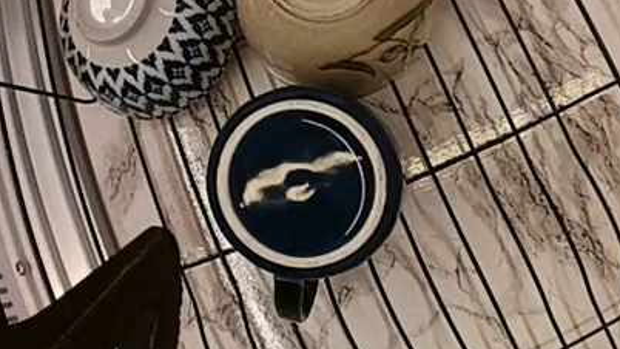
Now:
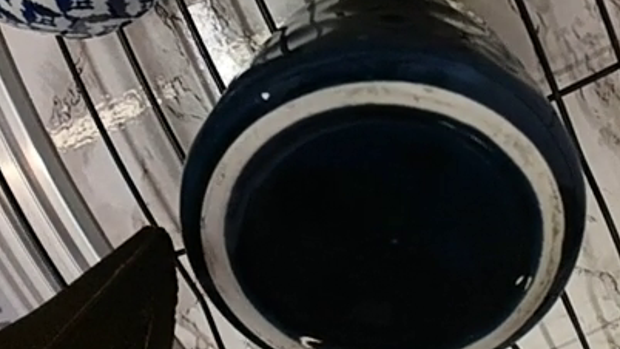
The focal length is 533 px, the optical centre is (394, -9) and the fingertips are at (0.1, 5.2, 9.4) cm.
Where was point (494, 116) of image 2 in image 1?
[357, 125]
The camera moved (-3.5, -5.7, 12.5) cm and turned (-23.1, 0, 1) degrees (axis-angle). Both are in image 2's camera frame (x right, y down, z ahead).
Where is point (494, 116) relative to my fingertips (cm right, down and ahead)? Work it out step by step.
In image 1: (357, 125)
Lens distortion: small
Without the rotation = (357, 125) rotated by (23.1, 0, -1) degrees = (358, -93)
Parallax in y = -93 − 116 = -209 px
Pixels from centre = -93 − (-9) = -84 px
Depth = (focal length × move down − pixels from centre × move ahead) / parallax = (533 × (-5.7) − (-84) × 12.5) / (-209) = (-3038.1 − (-1050)) / (-209) = -1988.1 / (-209) = 9.5 cm
Right of the camera = (x − centre x) × depth / focal length = (494 − 394) × 9.5 / 533 = 1.8 cm
Down from the camera = (y − centre y) × depth / focal length = (116 − (-9)) × 9.5 / 533 = 2.2 cm
Offset = (right, down, depth) − fingertips = (1.8, 2.2, 9.5) − (0.1, 5.2, 9.4) = (1.7, -3.0, 0.1) cm
Would closing now pinch that exact spot? no
